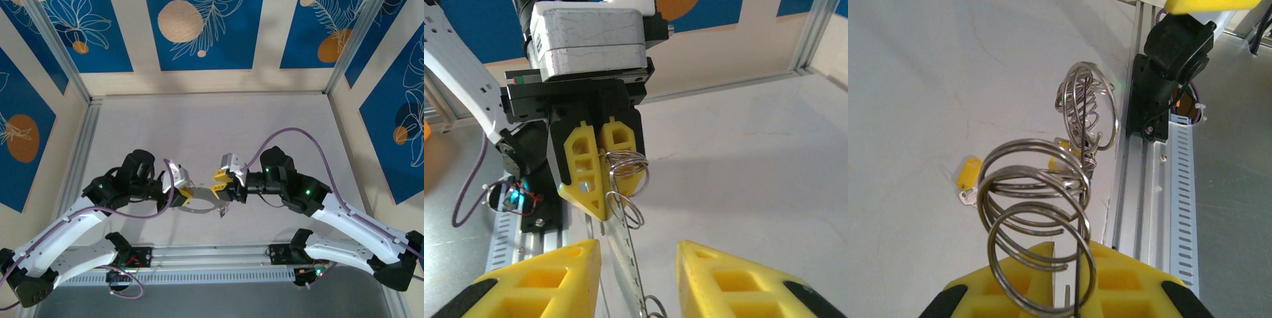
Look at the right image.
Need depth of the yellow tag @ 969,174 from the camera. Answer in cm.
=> 34.0 centimetres
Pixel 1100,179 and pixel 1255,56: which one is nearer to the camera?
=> pixel 1100,179
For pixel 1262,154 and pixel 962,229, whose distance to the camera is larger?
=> pixel 1262,154
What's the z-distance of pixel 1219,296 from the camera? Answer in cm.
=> 32.5 centimetres
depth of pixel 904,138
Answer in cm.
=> 35.3 centimetres
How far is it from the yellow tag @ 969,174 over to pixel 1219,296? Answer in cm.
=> 35.5 centimetres
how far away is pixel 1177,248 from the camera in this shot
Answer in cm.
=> 34.6 centimetres
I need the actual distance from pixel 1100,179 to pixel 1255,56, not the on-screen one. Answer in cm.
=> 53.6 centimetres
